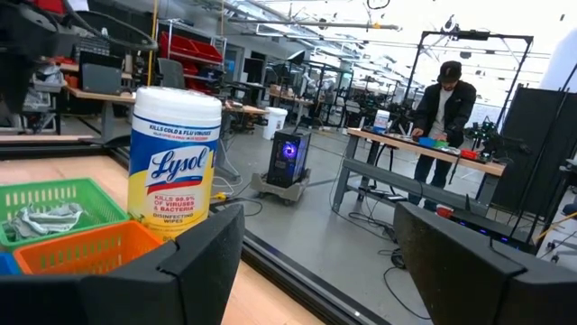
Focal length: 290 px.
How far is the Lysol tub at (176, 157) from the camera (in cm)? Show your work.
Real size ≈ 9.8 cm
Edge pixels: (130, 158), (213, 169)
Size in the image = sqrt((213 - 130)^2 + (169 - 158)^2) = 84 px
Depth = focal length * real size / size in the image = 290 * 9.8 / 84 = 33.8 cm
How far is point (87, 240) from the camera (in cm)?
31.7
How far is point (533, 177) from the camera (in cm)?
222.9
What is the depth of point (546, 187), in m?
2.261
